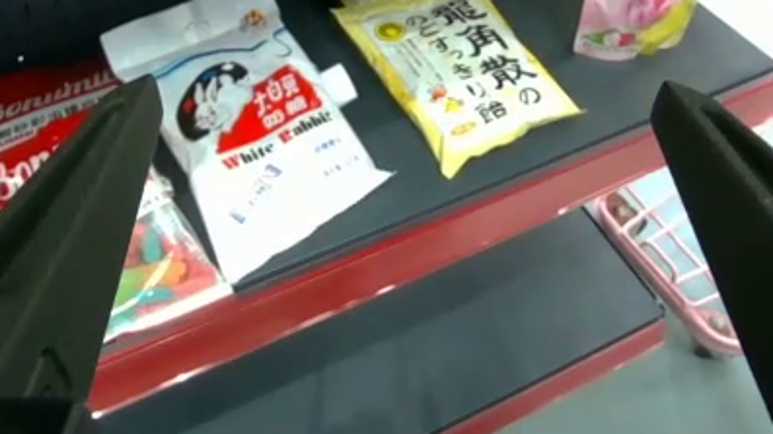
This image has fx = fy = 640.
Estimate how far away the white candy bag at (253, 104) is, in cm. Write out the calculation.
True size ≈ 12.4 cm
Endpoints: (174, 155), (314, 67)
Apparent size = √((314 − 174)² + (155 − 67)²) = 165 px
Distance from the camera = focal length × true size ÷ apparent size = 640 × 12.4 ÷ 165 = 48.1 cm
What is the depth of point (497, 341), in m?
0.80
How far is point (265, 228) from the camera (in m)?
0.43
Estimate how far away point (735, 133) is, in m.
0.11
